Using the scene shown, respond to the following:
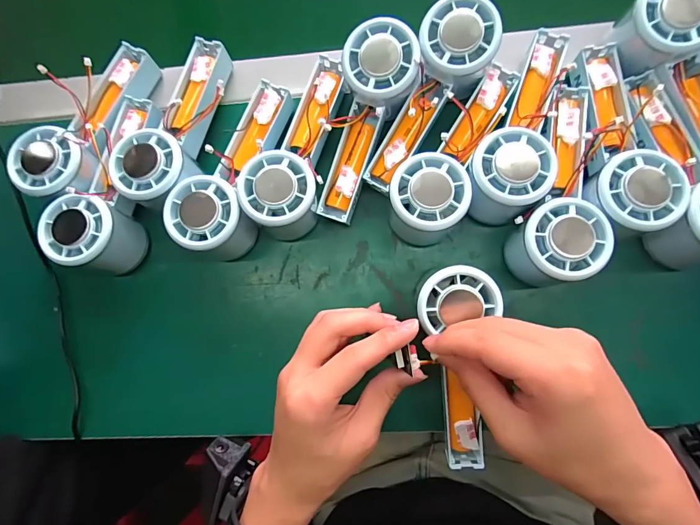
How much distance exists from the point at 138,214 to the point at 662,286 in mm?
453

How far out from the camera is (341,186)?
0.31m

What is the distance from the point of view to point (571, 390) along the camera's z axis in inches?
7.03

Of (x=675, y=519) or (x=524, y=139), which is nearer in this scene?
(x=675, y=519)

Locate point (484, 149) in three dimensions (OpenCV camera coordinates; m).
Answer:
(0.096, -0.080, 0.275)

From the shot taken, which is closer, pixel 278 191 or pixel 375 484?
pixel 278 191

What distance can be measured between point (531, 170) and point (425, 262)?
0.355 ft

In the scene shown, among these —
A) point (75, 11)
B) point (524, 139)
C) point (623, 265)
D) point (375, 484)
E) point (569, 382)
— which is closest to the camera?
point (569, 382)

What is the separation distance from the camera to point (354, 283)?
1.093ft

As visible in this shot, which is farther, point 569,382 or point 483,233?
point 483,233

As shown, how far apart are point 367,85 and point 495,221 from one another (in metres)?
0.15

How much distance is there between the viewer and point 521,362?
19.1 cm

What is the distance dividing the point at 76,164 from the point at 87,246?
0.07 m

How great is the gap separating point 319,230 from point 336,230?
15 millimetres

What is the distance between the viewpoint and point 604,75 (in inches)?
11.62

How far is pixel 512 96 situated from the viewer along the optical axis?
30.4 cm

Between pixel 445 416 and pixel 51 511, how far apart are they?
35.5 cm

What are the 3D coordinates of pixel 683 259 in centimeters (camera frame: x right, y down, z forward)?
(24.5, -0.2, 28.2)

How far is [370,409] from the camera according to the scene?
24.4 centimetres

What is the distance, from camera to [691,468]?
22.5cm

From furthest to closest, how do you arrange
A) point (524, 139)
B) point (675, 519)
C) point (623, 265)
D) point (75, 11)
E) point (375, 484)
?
1. point (75, 11)
2. point (375, 484)
3. point (623, 265)
4. point (524, 139)
5. point (675, 519)

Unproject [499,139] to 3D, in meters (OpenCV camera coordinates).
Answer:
(0.107, -0.087, 0.277)

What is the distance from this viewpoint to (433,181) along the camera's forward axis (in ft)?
0.90
